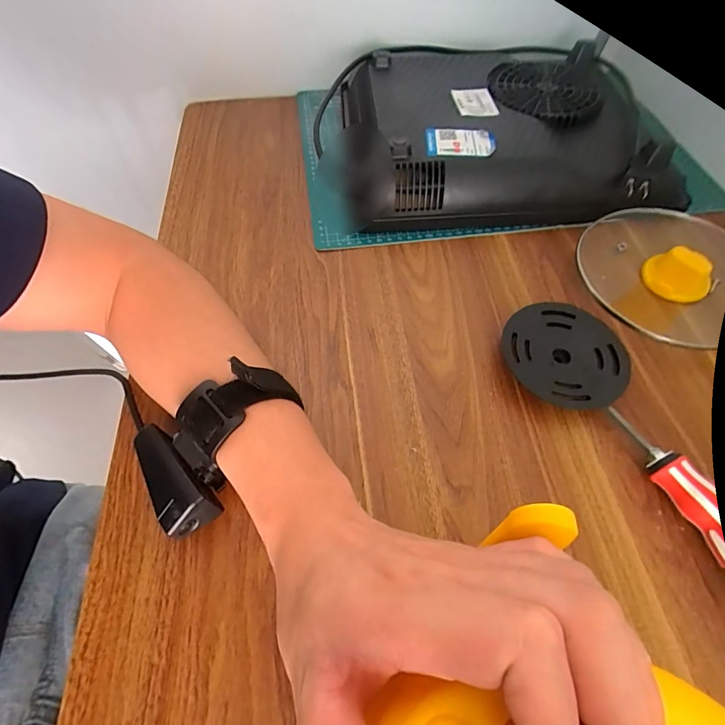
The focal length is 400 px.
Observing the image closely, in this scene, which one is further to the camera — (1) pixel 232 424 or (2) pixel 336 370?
(2) pixel 336 370

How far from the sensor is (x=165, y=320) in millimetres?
253

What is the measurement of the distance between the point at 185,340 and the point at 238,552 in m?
0.14

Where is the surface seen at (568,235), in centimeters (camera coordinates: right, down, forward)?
(20.7, -12.7, 40.4)

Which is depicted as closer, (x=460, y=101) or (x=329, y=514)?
(x=329, y=514)

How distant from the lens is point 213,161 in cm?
46.7

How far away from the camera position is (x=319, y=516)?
19.8 cm

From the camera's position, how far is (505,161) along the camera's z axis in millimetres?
379

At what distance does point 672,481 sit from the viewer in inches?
10.25

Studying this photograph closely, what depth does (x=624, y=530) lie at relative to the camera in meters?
0.26

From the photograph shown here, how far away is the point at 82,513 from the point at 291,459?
0.26 meters

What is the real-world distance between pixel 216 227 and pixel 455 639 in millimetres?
401

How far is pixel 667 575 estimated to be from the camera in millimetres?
251

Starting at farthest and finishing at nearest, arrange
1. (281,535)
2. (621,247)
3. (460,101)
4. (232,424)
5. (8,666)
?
(460,101) > (621,247) > (8,666) > (232,424) > (281,535)

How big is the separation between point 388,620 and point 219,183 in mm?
455

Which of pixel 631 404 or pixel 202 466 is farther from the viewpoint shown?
pixel 631 404

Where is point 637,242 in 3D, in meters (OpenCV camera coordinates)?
(0.265, -0.116, 0.389)

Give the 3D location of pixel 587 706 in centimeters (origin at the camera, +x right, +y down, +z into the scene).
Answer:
(6.0, 9.1, 10.7)

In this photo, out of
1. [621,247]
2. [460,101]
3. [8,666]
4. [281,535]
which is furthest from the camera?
[460,101]

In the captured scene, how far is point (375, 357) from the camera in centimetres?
32.8

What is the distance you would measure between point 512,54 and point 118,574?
2.219 ft

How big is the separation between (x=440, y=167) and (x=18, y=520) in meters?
0.47

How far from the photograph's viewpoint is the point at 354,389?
0.31 metres
